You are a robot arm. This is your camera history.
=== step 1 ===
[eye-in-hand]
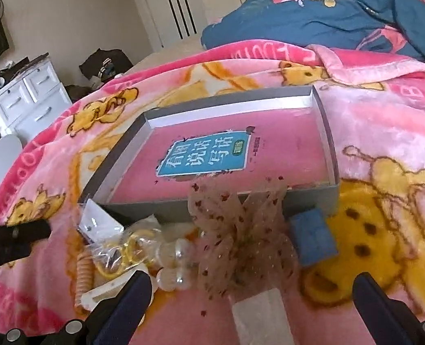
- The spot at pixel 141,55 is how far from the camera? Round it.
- The spot at pixel 141,55 sits about 296 cm away.
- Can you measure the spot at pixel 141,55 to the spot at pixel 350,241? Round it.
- roughly 340 cm
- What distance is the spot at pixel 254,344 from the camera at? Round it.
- About 14 cm.
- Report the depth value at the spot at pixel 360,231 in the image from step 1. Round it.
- It's about 19 cm away.
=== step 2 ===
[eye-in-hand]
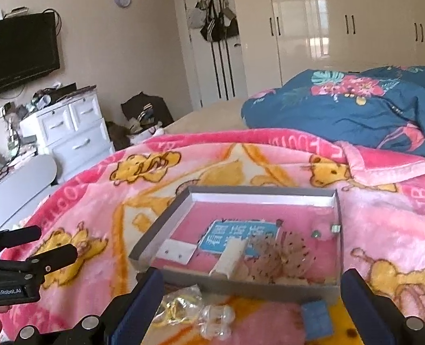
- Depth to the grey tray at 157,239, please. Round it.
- Close to 42 cm.
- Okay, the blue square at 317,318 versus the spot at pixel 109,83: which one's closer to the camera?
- Closer: the blue square at 317,318
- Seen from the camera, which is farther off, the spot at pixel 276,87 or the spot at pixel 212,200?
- Probably the spot at pixel 276,87.
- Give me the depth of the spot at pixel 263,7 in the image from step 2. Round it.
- The camera is 223 cm from the spot at pixel 263,7 in the image from step 2.
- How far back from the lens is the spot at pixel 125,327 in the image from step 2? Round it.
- Roughly 7 cm from the viewpoint.
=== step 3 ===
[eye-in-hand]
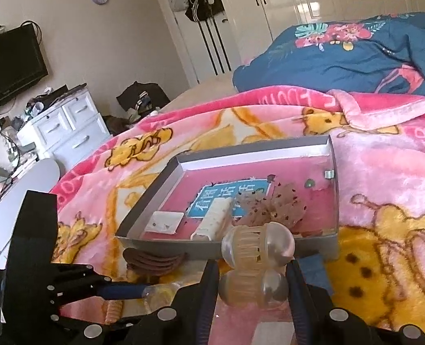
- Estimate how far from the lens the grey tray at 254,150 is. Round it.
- Depth: 44 cm.
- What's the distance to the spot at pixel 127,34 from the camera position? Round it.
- 243 cm or so.
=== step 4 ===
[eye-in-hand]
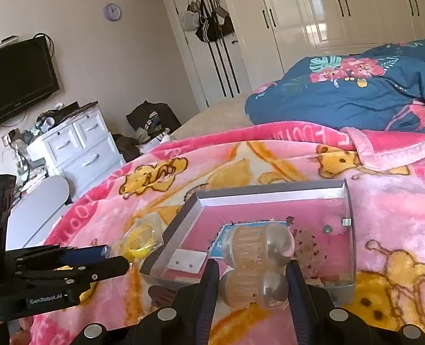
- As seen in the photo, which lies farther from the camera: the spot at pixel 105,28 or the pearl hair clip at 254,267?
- The spot at pixel 105,28 lies farther out.
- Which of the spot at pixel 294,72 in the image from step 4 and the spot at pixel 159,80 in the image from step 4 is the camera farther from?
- The more distant is the spot at pixel 159,80 in the image from step 4.
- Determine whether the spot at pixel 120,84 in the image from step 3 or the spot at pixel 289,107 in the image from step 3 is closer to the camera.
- That would be the spot at pixel 289,107 in the image from step 3.
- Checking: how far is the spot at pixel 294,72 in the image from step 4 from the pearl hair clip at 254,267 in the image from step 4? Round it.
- 79 cm
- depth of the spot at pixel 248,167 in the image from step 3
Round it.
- It's roughly 44 cm from the lens.
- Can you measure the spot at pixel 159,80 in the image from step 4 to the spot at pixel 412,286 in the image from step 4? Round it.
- That's roughly 312 cm.
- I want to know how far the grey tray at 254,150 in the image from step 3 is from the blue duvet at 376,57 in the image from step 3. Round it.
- About 42 cm, straight-line.
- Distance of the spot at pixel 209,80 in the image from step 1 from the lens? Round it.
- The depth is 58 cm.
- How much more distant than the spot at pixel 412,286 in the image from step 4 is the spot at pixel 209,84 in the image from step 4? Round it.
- It's 327 cm farther away.
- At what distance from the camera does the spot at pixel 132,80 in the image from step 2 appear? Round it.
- The camera is 247 cm from the spot at pixel 132,80 in the image from step 2.
